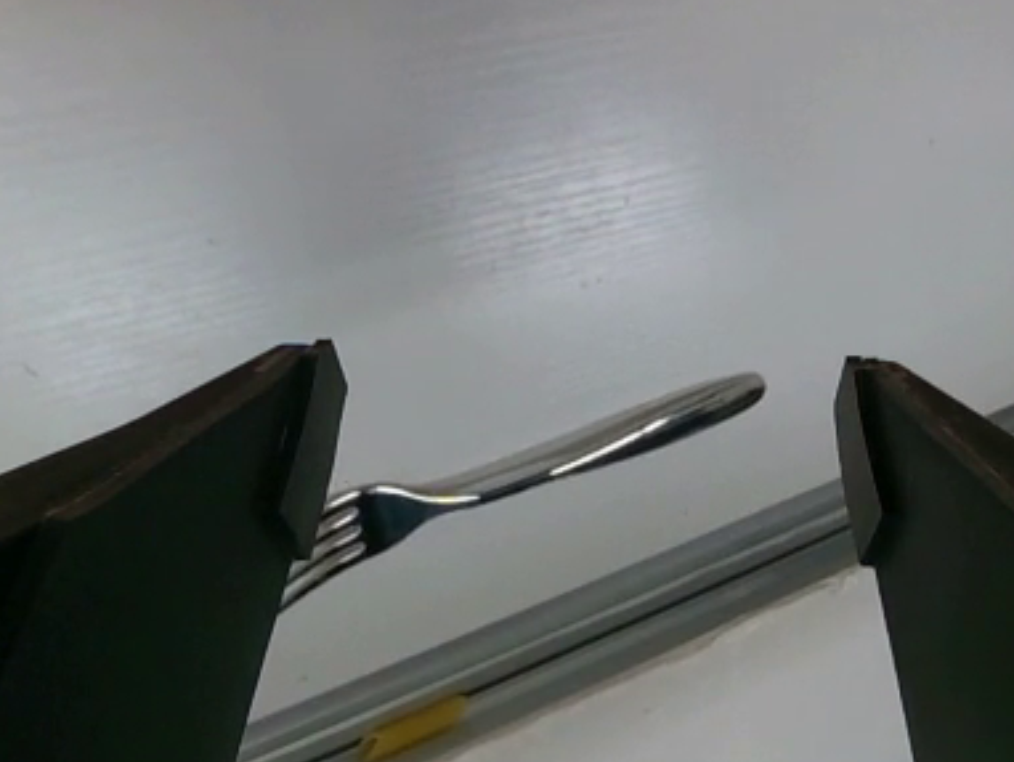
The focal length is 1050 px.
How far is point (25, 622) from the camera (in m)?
0.079
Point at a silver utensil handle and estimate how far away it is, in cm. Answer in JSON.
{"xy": [667, 420], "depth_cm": 36.8}
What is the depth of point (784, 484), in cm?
41.2
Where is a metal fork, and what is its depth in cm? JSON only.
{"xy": [367, 521], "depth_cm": 32.6}
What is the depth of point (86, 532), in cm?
8.7
